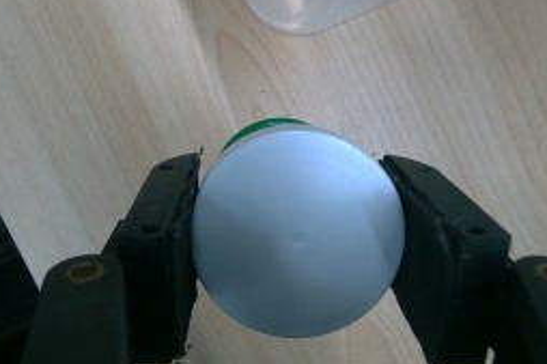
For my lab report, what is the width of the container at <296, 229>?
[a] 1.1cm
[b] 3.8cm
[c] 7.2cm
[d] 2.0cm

[b]

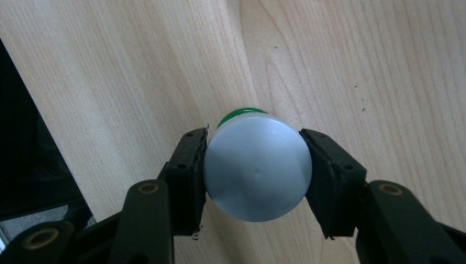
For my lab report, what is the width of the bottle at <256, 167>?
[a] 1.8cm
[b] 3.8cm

[b]

